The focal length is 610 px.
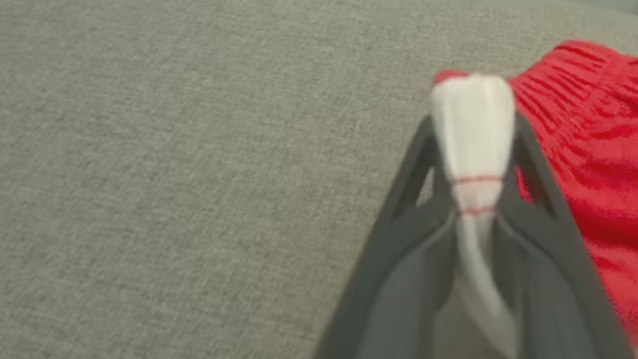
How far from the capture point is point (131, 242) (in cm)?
17.6

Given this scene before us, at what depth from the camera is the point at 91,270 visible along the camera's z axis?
17.1cm

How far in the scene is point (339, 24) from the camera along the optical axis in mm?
245

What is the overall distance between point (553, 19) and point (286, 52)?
0.425 feet

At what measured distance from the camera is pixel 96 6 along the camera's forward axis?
24.8 cm

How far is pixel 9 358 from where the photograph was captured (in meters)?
0.158

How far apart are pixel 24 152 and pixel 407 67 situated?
125mm

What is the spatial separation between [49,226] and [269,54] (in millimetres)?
91

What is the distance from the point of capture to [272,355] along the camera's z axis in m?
0.155

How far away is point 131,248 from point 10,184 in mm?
43

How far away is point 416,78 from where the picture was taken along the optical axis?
0.727ft

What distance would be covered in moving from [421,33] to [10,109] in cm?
14.5

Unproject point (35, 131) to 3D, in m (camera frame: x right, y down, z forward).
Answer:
(-0.084, -0.015, 0.203)

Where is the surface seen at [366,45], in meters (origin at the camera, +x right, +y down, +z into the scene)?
(0.018, -0.052, 0.235)

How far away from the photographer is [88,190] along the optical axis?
188mm

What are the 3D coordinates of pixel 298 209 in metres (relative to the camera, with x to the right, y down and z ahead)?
(-0.005, 0.008, 0.182)

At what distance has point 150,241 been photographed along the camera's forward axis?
0.177 metres

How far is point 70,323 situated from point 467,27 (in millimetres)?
177
